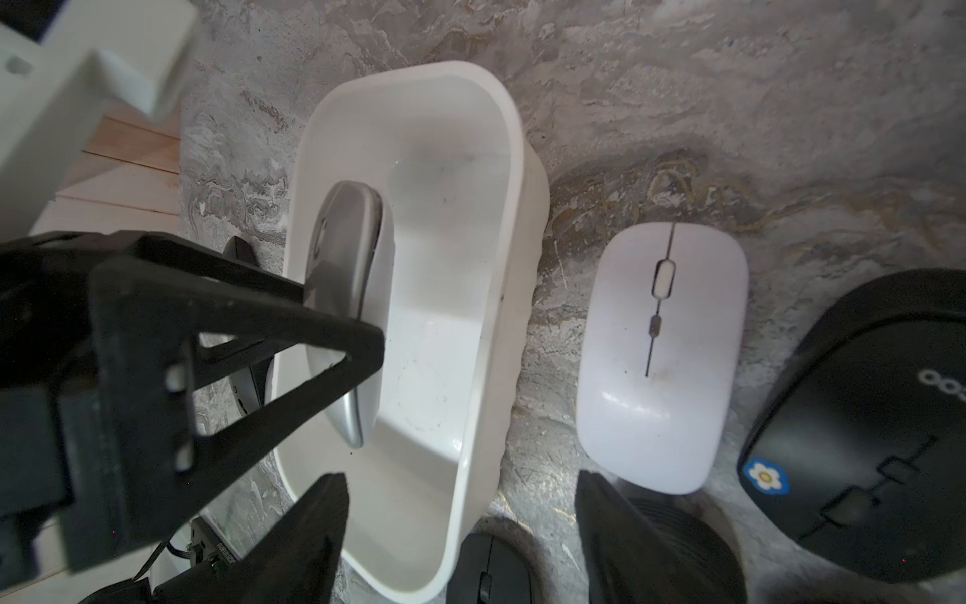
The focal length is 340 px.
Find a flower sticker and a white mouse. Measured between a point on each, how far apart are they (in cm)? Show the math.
Flower sticker: pixel (767, 477), depth ≈ 12.6 cm
White mouse: pixel (660, 356), depth ≈ 13.8 cm
Offset across the image ≈ 5.2 cm
Depth offset = 13.8 − 12.6 = 1.2 cm
Straight-line distance = √(offset across the image² + depth offset²) = √(5.2² + 1.2²) = 5.3 cm
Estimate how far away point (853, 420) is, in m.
0.11
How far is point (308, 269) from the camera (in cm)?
15.6
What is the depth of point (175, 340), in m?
0.08
